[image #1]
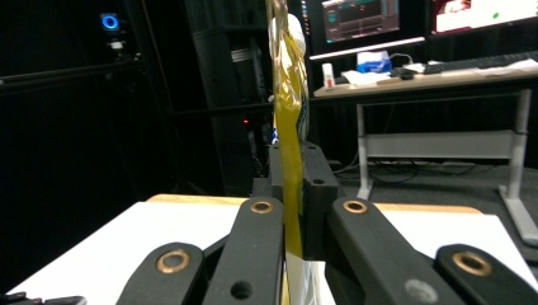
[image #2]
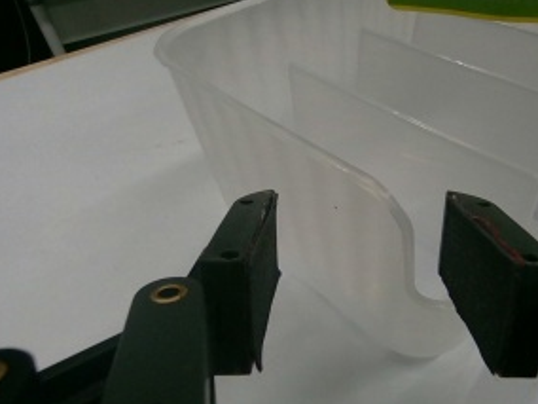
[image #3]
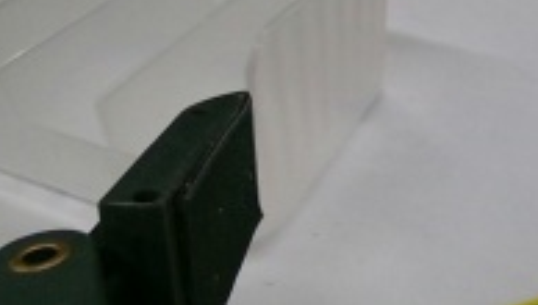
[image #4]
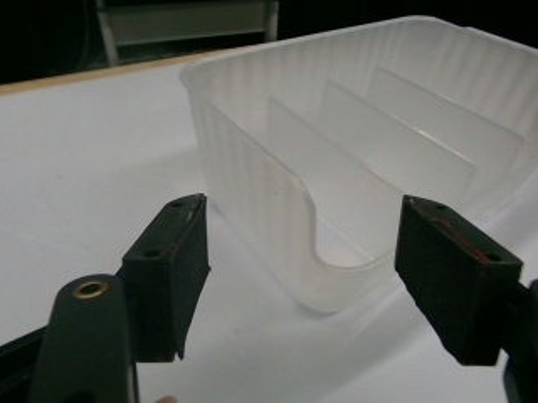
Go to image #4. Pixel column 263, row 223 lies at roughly 0.20 meters from the camera.
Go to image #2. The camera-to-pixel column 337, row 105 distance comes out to 0.21 meters.
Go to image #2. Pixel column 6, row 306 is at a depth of 0.20 meters.
